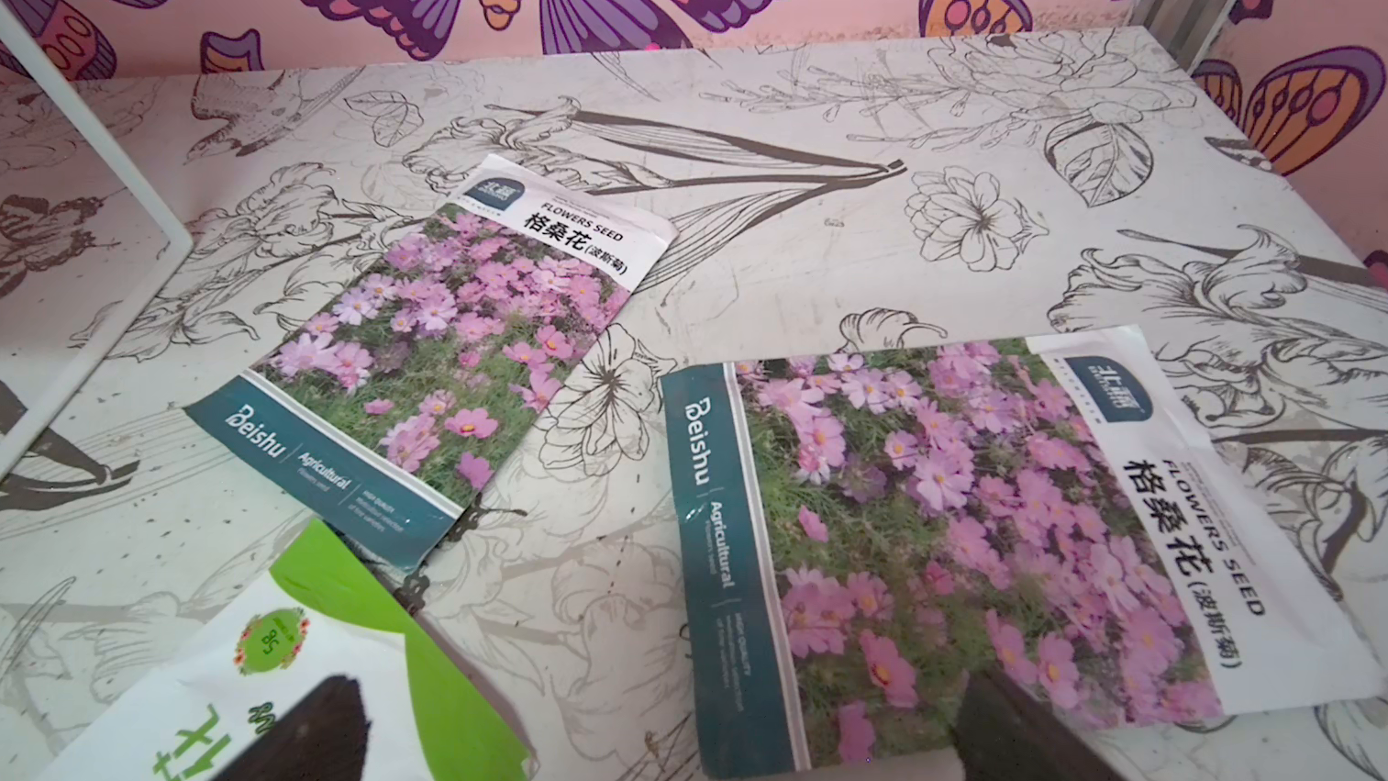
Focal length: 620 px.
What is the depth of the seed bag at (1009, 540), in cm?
18.9
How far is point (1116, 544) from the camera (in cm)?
17.6
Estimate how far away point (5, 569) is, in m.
0.20
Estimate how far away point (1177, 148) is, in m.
0.29
